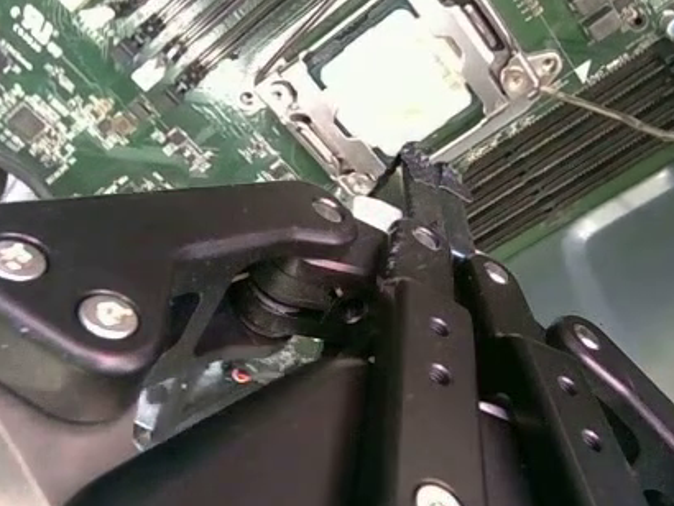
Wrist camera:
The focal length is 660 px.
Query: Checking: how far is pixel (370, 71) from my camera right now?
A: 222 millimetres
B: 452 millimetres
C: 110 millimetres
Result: A
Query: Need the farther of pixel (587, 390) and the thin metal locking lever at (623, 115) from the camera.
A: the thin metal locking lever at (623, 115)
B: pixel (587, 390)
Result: A
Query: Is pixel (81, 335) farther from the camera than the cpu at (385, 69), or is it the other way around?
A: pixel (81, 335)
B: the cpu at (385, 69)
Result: B
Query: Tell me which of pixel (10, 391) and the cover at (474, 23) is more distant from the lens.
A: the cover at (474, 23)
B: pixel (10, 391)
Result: A
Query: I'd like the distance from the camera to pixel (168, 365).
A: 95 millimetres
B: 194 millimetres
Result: A
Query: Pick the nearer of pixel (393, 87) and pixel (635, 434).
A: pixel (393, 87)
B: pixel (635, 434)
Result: B
